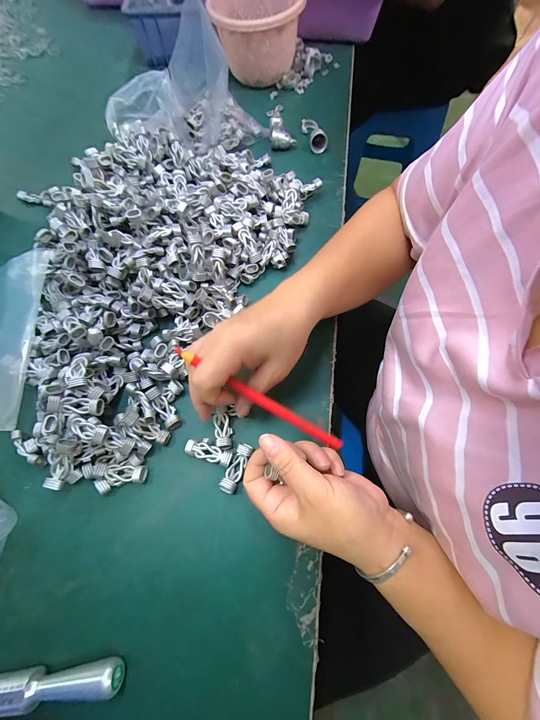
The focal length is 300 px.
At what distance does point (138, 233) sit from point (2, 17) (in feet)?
2.744

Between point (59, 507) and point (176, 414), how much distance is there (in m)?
0.131

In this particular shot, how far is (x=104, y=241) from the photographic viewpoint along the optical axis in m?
0.347

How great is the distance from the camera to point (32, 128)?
0.575m

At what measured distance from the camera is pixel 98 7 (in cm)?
71.9

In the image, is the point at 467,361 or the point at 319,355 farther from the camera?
the point at 319,355

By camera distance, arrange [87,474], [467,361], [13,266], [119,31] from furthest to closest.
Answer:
[119,31] > [13,266] > [87,474] > [467,361]

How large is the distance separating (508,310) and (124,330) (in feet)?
1.153

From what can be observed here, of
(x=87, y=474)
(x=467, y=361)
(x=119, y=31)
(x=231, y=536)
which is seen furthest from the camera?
(x=119, y=31)

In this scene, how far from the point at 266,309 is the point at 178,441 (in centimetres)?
15.6

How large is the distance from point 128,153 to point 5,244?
21.5cm

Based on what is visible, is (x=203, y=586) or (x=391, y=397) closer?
(x=203, y=586)

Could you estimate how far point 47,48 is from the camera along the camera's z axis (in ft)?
2.212

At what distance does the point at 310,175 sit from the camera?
0.455 m

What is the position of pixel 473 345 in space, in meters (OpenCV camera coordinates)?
(0.152, -0.009, 0.215)

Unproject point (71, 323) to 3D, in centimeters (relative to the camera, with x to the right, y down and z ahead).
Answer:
(-20.7, -3.5, 32.5)

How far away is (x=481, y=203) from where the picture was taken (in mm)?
205

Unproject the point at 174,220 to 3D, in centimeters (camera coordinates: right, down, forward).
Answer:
(-11.1, -16.0, 37.1)

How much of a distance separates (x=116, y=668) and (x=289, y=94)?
0.754 meters

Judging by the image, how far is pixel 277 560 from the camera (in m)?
0.236

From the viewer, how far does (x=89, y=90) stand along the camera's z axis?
1.994 ft

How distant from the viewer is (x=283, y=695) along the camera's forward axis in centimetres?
19.5

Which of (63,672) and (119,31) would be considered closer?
(63,672)
